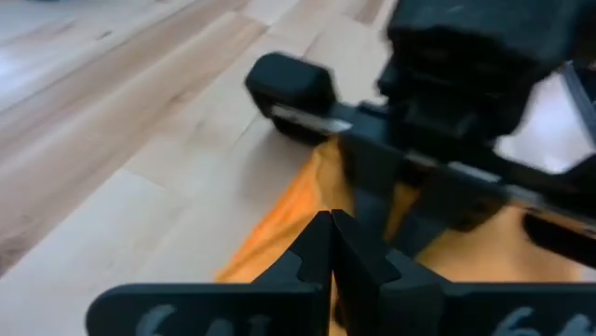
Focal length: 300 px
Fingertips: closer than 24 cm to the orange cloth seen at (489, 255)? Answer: yep
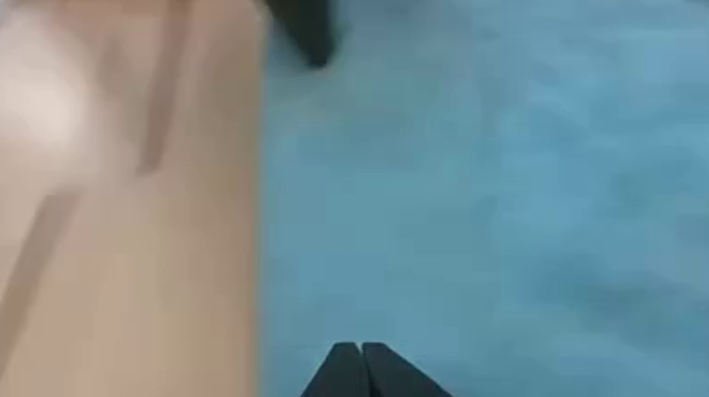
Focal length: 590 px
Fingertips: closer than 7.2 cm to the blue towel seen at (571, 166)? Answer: nope
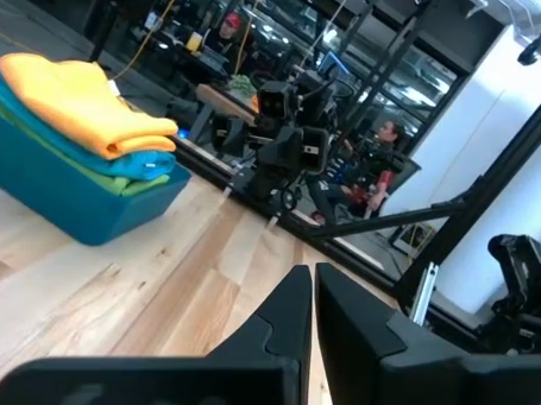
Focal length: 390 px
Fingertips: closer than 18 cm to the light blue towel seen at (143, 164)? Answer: nope
